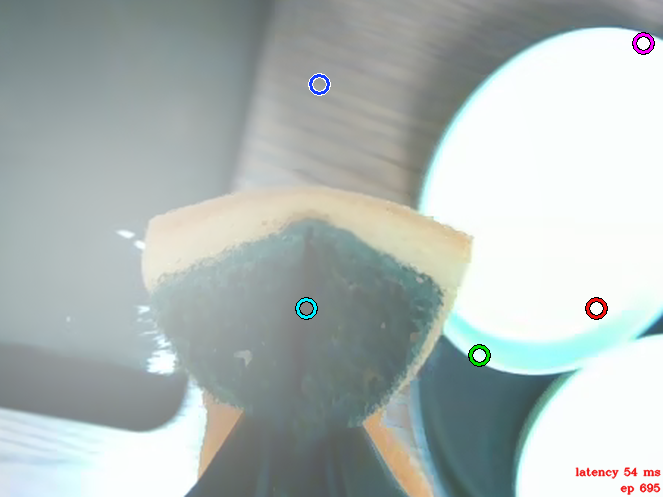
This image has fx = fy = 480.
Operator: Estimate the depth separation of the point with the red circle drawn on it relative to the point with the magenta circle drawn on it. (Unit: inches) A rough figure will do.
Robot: 2in
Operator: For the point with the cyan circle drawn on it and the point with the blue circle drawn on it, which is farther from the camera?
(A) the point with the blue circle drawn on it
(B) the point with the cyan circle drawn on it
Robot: (A) the point with the blue circle drawn on it
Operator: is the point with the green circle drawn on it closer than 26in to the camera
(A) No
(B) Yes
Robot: (B) Yes
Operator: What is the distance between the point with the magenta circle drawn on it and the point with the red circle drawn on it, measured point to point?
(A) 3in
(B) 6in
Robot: (B) 6in
